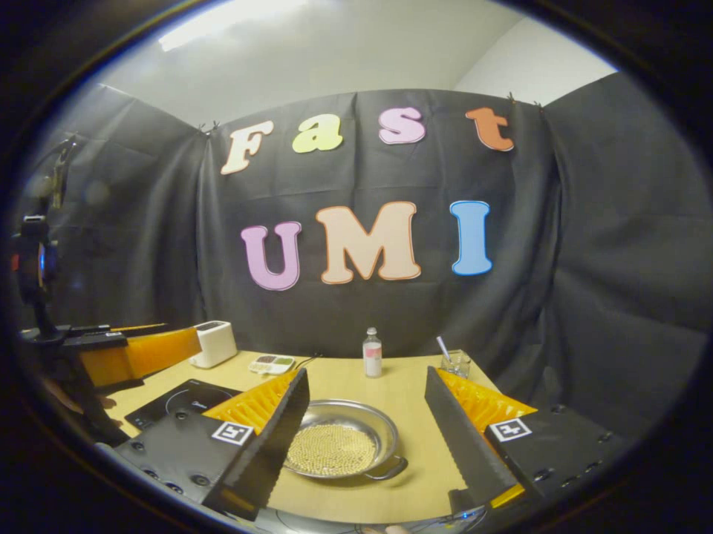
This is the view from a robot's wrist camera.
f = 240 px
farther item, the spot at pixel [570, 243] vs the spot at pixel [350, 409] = the spot at pixel [570, 243]
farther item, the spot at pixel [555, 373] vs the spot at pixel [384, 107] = the spot at pixel [384, 107]
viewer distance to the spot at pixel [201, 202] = 98.9 centimeters
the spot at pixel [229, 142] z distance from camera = 98.2 centimeters
